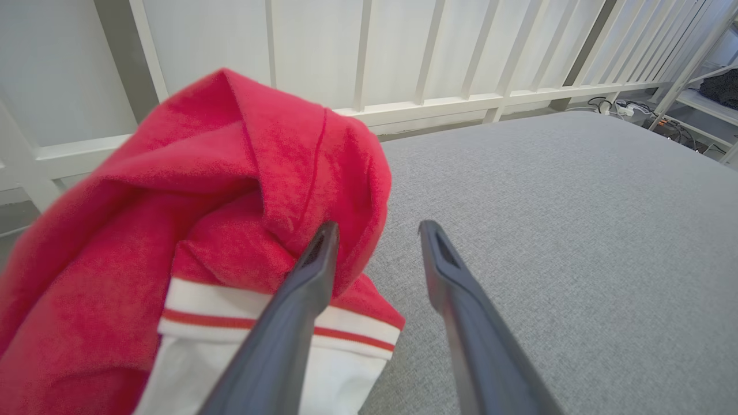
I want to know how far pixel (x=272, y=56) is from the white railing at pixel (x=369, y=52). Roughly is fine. 0.21 m
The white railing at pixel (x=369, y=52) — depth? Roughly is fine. 0.60 m
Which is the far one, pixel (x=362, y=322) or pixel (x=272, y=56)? pixel (x=272, y=56)
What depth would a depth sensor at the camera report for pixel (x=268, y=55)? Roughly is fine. 0.50 m
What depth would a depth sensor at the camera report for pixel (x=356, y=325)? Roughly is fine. 0.12 m
